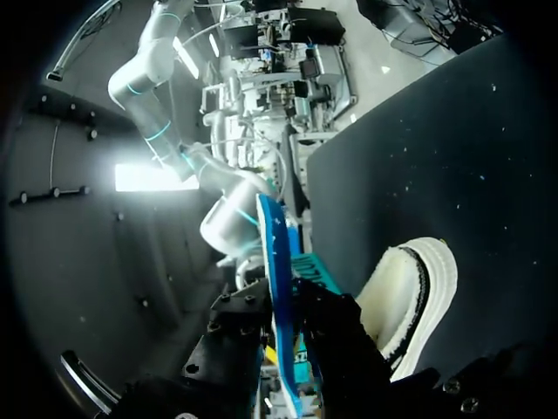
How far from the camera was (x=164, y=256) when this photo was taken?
9.669ft

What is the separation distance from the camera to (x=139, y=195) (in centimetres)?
238.8

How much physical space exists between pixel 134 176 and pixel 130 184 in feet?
0.375

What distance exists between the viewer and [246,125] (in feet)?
6.465

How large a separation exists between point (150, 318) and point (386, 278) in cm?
361.5

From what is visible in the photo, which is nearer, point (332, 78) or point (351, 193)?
point (351, 193)

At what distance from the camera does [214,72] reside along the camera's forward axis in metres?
3.756

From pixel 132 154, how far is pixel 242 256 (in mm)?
3017

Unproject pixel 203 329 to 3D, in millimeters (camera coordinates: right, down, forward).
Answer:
(-1641, 2352, 2967)

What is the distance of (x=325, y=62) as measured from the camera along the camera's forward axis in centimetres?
131.3

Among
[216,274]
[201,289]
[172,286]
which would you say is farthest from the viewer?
[216,274]

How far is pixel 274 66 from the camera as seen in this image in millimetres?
1792

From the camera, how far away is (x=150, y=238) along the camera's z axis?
2606 mm

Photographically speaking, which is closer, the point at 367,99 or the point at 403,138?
the point at 403,138

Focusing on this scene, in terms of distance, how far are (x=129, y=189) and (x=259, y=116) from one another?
108.81 inches

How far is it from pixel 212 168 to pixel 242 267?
0.255 metres

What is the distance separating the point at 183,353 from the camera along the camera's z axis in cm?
214.7

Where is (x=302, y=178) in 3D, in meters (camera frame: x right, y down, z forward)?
(0.139, -0.261, 1.328)

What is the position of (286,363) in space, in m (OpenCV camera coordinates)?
(0.002, 0.094, 0.088)

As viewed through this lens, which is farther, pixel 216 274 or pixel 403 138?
pixel 216 274

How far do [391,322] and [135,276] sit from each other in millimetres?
3299

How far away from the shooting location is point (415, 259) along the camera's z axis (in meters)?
0.111

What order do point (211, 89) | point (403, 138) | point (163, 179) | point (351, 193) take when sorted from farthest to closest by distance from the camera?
point (163, 179)
point (211, 89)
point (351, 193)
point (403, 138)
